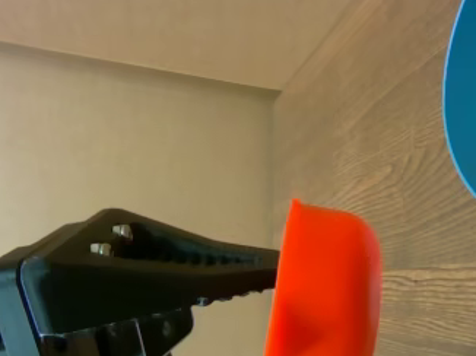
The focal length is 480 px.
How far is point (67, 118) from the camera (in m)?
0.830
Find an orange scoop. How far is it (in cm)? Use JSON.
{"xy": [326, 296], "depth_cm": 12.6}
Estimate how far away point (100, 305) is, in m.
0.126
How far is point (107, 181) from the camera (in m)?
0.847
